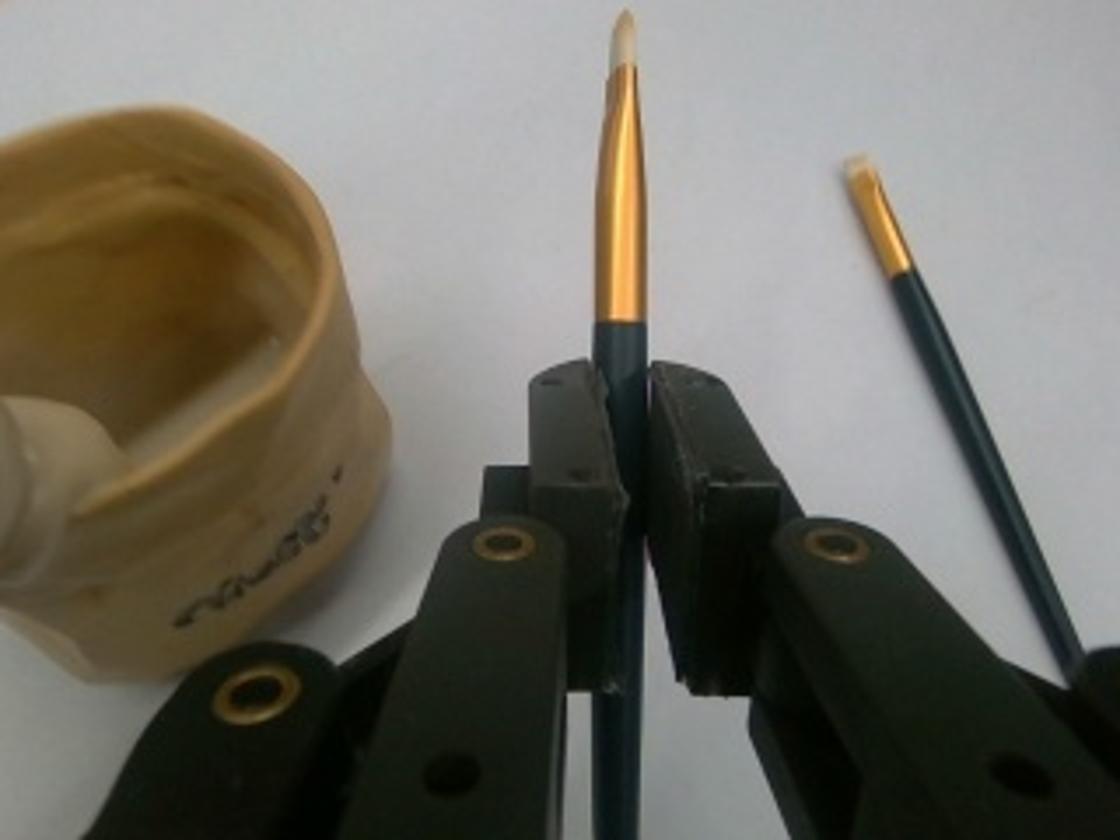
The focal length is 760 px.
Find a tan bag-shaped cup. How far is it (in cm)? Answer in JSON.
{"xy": [99, 428], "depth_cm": 10.1}
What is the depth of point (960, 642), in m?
0.060
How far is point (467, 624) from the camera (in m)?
0.061
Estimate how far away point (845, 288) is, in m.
0.212
